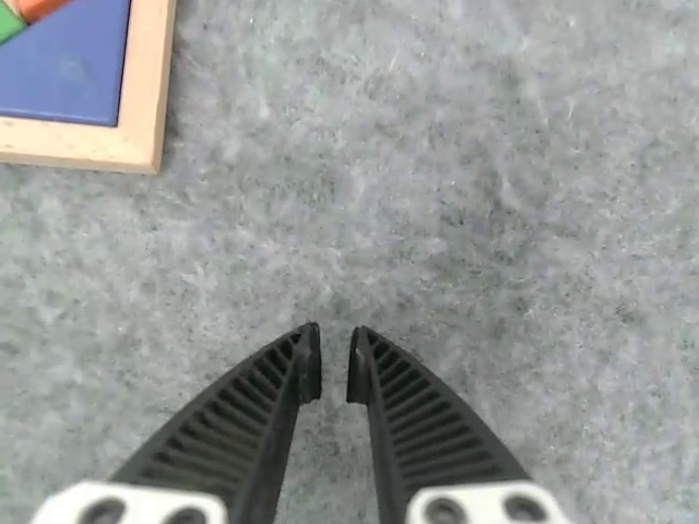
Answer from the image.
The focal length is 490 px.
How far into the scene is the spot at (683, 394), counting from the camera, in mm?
164 mm

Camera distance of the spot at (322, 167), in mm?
153 mm

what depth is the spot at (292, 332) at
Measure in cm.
12.3 cm

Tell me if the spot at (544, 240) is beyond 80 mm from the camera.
yes

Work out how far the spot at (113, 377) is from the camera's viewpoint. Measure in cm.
13.3 cm

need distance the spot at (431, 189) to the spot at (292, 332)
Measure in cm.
6.8 cm

